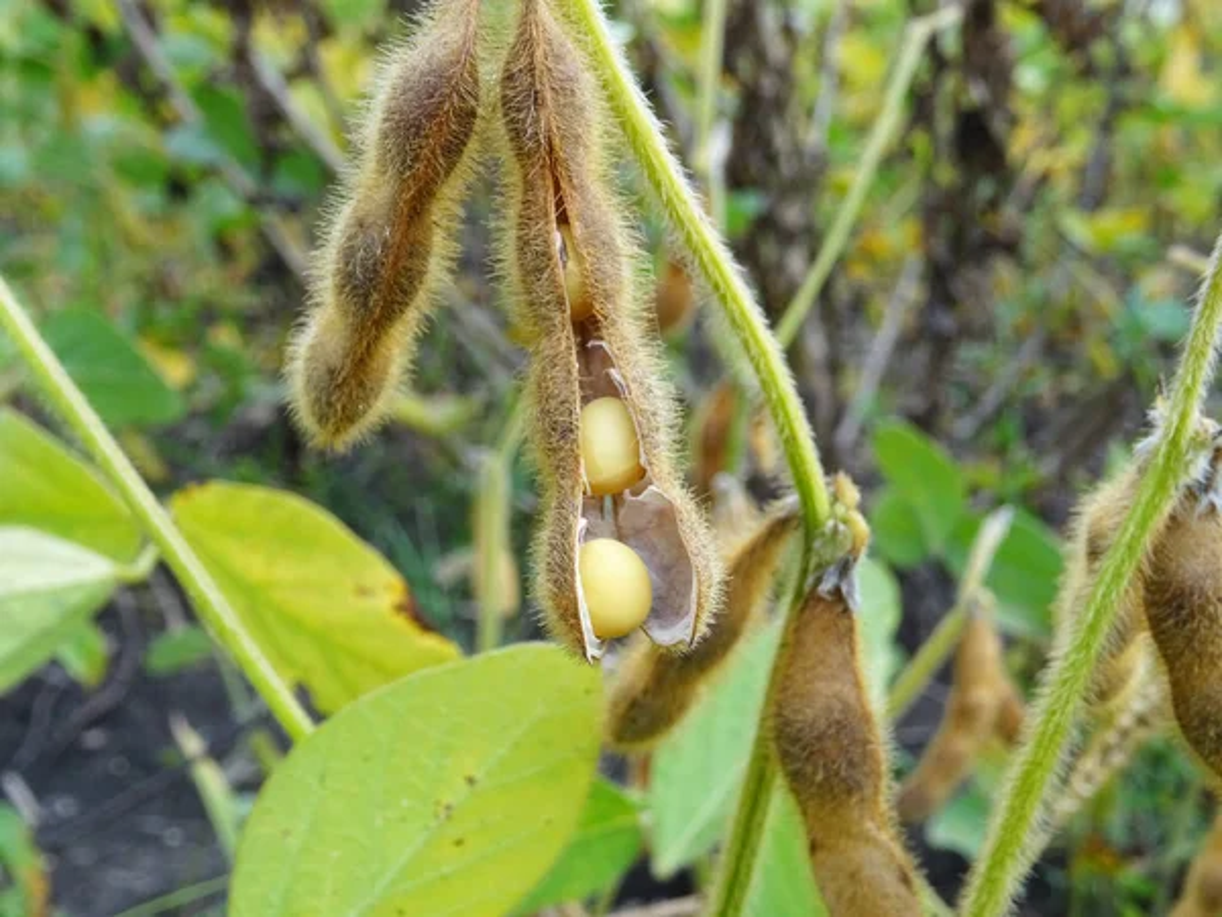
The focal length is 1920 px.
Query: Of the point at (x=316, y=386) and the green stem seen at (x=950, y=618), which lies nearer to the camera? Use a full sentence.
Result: In this photo, of the point at (x=316, y=386) and the green stem seen at (x=950, y=618), the one closer to the camera is the point at (x=316, y=386).
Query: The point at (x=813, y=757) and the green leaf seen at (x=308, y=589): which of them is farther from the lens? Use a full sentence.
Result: Between the point at (x=813, y=757) and the green leaf seen at (x=308, y=589), the greater distance from the camera belongs to the green leaf seen at (x=308, y=589).
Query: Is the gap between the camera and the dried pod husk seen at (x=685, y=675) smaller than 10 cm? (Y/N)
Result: N
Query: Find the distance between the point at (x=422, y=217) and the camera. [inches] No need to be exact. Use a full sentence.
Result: The camera is separated from the point at (x=422, y=217) by 7 in.
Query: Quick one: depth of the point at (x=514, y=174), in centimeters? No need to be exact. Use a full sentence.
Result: The camera sees the point at (x=514, y=174) at a depth of 17 cm.
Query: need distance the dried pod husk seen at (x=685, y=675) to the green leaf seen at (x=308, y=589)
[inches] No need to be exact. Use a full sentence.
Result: A string stretched from the dried pod husk seen at (x=685, y=675) to the green leaf seen at (x=308, y=589) would measure 2 in.
